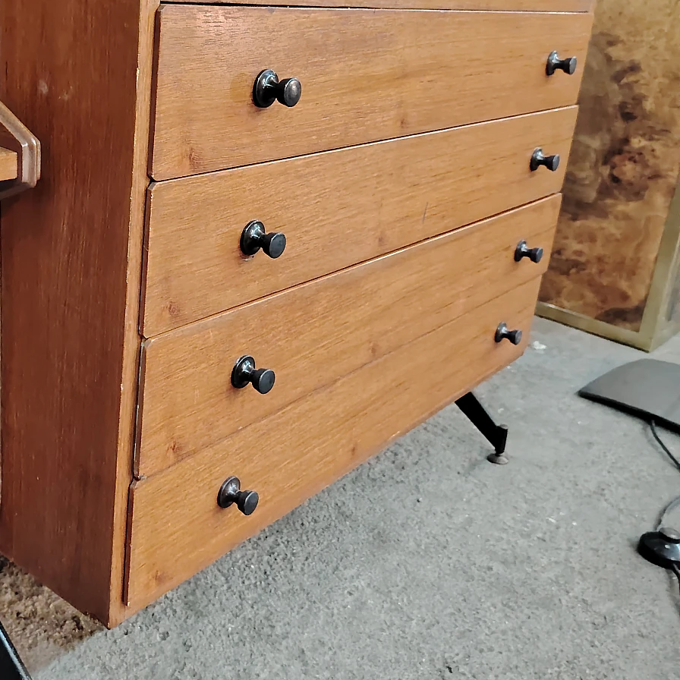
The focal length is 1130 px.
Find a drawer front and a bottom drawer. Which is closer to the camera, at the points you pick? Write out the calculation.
Drawer front: pixel (344, 76), depth ≈ 145.1 cm
Bottom drawer: pixel (307, 445), depth ≈ 163.9 cm
Comparison: 145.1 < 163.9
Closer: drawer front
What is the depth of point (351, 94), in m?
1.47
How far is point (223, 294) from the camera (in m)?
1.39
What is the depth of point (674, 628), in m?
1.92
